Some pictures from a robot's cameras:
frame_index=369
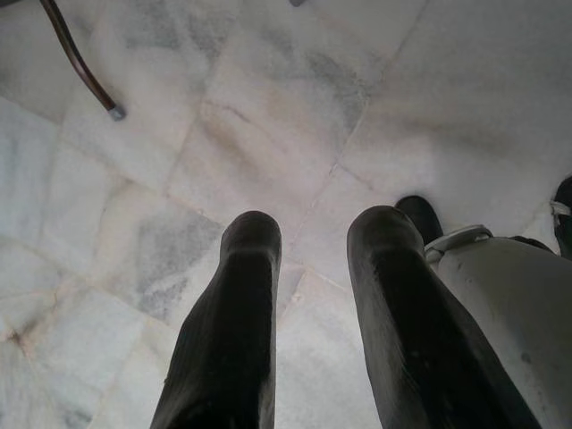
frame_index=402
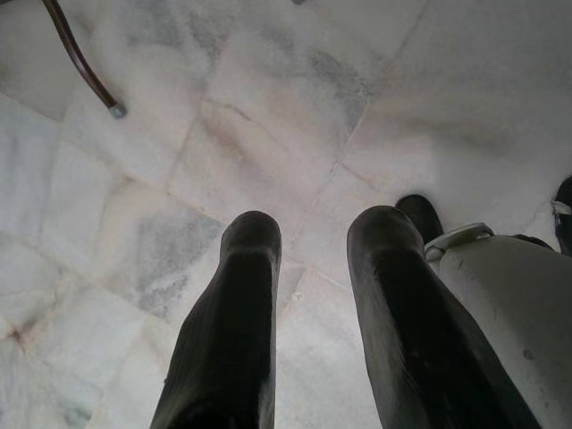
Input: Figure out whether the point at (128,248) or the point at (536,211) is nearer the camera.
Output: point at (536,211)
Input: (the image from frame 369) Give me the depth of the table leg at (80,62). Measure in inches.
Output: 24.1
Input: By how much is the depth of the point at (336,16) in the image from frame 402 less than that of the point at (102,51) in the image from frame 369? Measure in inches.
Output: 4.1
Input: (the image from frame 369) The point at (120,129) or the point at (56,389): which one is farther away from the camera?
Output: point at (56,389)
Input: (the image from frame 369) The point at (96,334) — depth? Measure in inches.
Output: 30.5
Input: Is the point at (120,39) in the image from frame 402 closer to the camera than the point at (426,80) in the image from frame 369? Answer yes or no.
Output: no
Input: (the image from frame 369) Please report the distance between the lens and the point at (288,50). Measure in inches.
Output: 24.1
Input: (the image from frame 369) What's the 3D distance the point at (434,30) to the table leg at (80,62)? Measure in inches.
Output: 22.6
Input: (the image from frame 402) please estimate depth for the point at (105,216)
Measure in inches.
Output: 28.7
